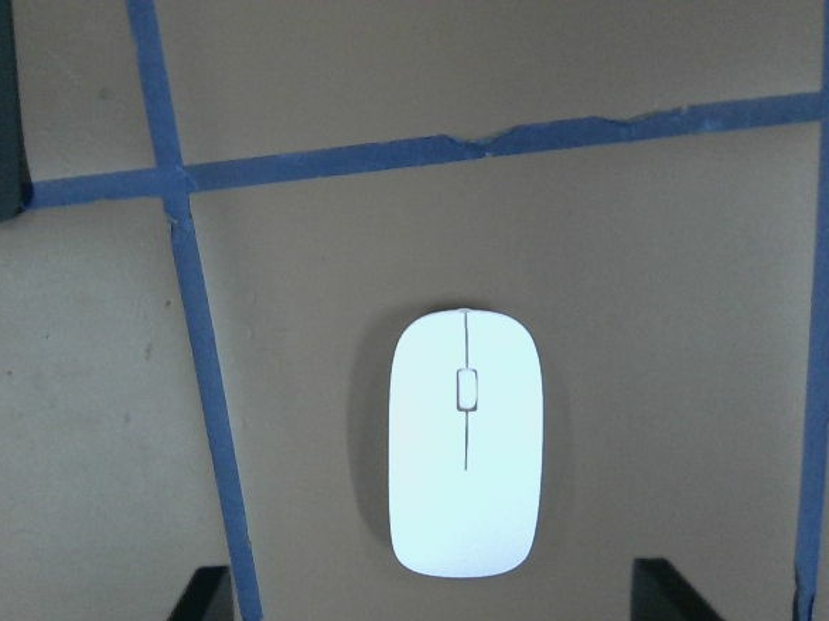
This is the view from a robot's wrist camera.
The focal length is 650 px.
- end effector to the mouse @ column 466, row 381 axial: 8 centimetres
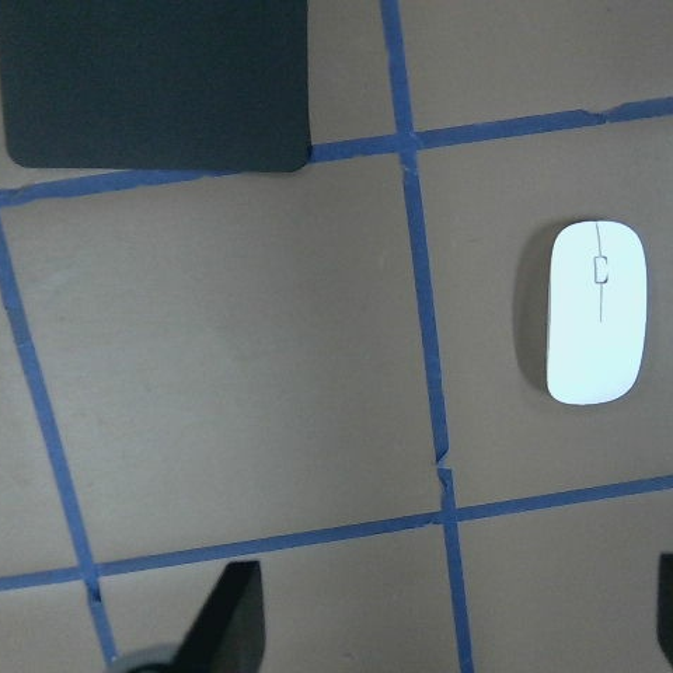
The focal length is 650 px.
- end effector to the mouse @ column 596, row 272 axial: 22 centimetres
